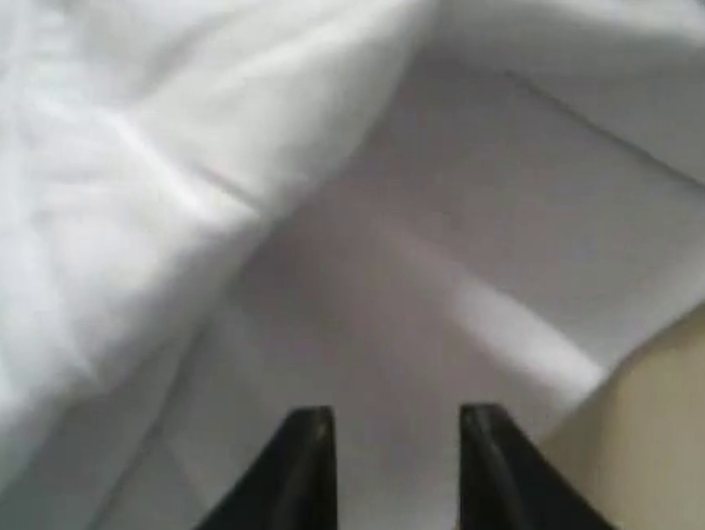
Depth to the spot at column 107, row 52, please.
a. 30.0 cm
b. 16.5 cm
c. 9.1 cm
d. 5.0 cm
b
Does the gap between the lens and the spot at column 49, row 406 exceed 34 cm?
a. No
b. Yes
a
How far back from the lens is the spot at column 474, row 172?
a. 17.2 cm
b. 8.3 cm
a
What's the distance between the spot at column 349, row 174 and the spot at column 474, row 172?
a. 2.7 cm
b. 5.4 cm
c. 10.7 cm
a
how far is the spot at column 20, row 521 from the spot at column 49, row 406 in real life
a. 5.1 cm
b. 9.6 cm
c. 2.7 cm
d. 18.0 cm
c
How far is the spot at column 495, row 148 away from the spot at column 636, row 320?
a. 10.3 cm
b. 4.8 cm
b
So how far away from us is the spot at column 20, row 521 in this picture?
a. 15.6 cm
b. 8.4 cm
a
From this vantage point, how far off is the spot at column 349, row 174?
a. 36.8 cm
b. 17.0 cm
b
